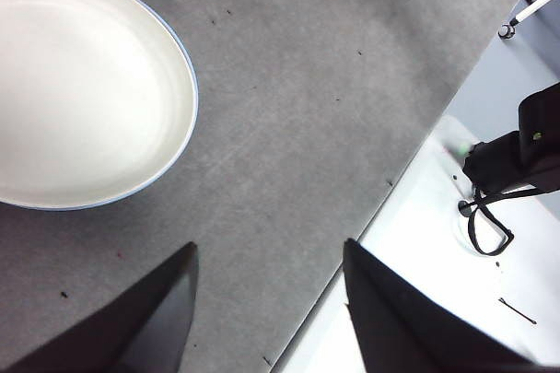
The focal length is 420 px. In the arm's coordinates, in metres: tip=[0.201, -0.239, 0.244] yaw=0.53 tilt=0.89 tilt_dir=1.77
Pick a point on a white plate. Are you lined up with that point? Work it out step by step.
White plate: at (63, 83)
Going straight down, the gripper lands at: (160, 321)
Error right in the image: about -0.096 m
Error up in the image: about 0.163 m
Image right, in the arm's axes = (cos(yaw), sin(yaw)) = (cos(0.53), sin(0.53)) = (0.863, 0.506)
Image up, in the arm's axes = (-sin(yaw), cos(yaw)) = (-0.506, 0.863)
Move = error right * image right + error up * image up = -0.096 * (0.863, 0.506) + 0.163 * (-0.506, 0.863) = (-0.165, 0.092) m
Goal = tip + move = (0.201, -0.239) + (-0.165, 0.092) = (0.036, -0.147) m
Distance to move = sqrt((-0.165)^2 + 0.092^2) = 0.189 m
Lined up (within 0.02 m)? 0.189 >= 0.02, so no
